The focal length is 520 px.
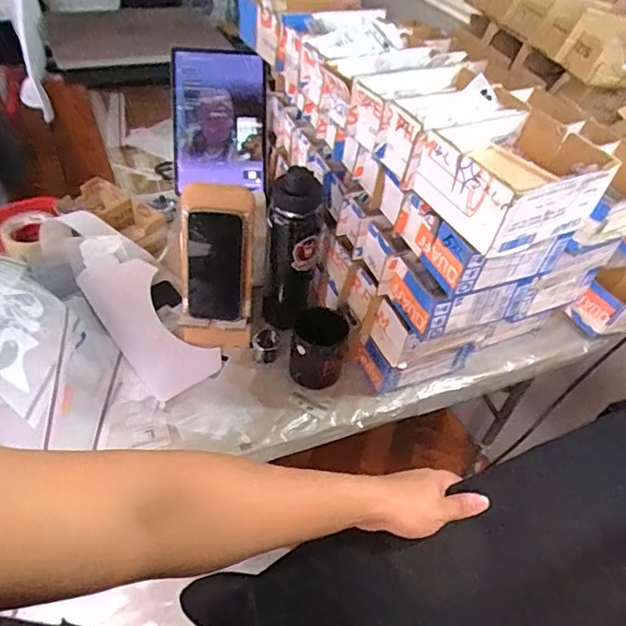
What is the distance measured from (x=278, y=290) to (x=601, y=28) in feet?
2.085

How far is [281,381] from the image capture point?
777mm

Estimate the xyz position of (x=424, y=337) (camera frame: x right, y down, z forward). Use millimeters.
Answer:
(138, 31, 652)

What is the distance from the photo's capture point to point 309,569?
1.635 feet

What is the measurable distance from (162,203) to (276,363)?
462 mm

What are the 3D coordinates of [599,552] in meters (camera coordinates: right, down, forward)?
(0.286, 0.239, 0.523)

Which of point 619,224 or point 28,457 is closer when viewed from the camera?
point 28,457

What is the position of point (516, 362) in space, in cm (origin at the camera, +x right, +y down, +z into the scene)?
(33.9, 8.2, 87.2)

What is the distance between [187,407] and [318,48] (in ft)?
1.716

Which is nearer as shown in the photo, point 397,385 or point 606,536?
point 606,536

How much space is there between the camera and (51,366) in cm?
60.4

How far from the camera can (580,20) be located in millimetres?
782

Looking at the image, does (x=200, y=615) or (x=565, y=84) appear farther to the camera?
(x=565, y=84)

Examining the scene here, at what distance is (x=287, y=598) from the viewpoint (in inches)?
19.31

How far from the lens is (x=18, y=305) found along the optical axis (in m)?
0.629

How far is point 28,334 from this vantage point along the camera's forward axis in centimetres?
61.1

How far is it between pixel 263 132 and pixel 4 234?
48.8 cm

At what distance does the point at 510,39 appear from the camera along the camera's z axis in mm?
917

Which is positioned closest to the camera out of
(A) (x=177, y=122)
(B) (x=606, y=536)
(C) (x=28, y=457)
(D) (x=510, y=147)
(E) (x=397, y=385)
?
(C) (x=28, y=457)

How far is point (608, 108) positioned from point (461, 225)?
50.0 cm

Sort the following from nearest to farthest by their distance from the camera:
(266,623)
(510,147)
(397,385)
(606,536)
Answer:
(266,623), (606,536), (510,147), (397,385)

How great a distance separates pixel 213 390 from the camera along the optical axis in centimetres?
77.5

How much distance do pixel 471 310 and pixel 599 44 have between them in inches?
19.15
